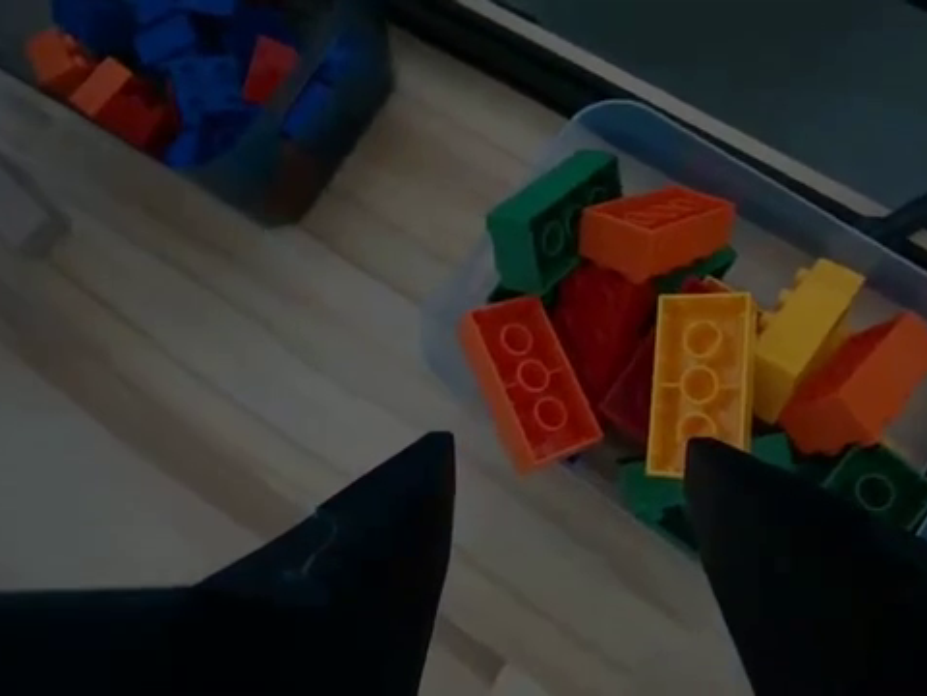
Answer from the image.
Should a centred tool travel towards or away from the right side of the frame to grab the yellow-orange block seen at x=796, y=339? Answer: Towards.
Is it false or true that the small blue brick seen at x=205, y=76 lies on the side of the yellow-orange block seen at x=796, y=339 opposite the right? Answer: True.
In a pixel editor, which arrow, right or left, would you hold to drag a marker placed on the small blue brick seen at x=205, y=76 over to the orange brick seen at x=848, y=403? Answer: Right.
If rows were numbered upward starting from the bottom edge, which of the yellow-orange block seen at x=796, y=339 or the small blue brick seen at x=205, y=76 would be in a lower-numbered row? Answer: The yellow-orange block.
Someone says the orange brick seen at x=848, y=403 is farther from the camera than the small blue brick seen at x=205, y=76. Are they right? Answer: No.
